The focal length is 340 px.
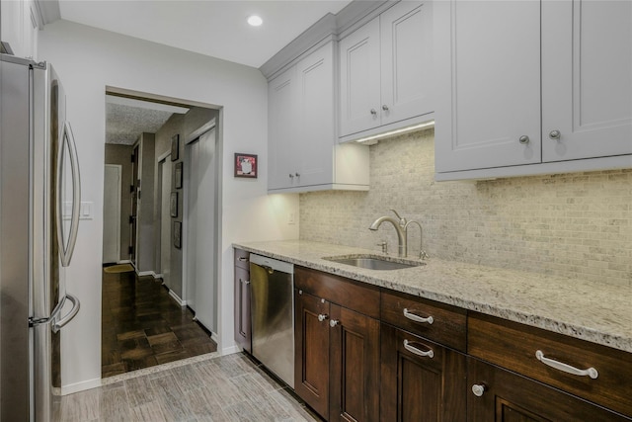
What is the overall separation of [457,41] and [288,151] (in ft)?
5.12

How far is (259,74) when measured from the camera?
10.1ft

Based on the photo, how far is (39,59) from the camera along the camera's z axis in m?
2.20

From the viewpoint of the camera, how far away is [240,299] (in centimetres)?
281

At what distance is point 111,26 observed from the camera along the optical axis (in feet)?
7.80

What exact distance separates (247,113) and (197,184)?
1.16m

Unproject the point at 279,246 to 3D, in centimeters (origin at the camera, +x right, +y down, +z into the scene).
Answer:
(-28, 28, 269)

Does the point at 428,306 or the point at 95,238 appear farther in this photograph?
the point at 95,238

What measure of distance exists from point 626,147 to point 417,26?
3.73 feet

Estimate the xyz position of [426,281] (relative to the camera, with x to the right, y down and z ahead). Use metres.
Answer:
(0.45, 0.29, 1.39)

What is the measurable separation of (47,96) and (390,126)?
61.3 inches

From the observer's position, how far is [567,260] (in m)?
1.45

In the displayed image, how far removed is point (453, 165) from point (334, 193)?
4.55 ft

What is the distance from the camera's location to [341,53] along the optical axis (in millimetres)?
2297

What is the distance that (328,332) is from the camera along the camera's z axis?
1.81 meters

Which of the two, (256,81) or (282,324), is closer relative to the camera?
(282,324)

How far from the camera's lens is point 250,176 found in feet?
9.87

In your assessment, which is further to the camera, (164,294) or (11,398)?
(164,294)

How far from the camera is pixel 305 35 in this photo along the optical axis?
95.8 inches

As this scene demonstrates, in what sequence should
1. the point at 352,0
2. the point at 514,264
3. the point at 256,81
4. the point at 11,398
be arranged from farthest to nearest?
the point at 256,81 > the point at 352,0 > the point at 514,264 > the point at 11,398

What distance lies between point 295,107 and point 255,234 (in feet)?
3.79

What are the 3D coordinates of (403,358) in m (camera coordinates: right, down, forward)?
(0.35, 0.60, 1.38)

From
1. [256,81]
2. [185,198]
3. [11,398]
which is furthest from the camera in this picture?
[185,198]
